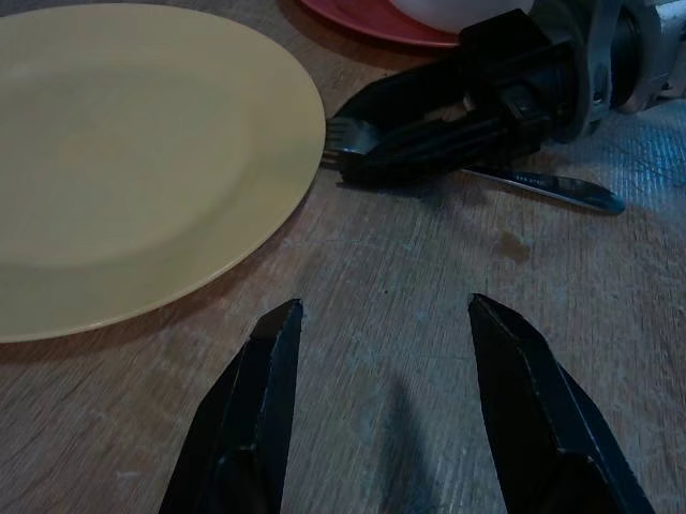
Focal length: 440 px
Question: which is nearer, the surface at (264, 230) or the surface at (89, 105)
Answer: surface at (264, 230)

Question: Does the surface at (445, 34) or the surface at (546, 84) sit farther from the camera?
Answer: surface at (445, 34)

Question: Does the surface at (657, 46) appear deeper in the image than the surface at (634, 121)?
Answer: No.

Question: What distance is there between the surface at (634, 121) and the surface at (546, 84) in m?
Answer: 0.112

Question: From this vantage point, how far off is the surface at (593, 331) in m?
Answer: 0.171

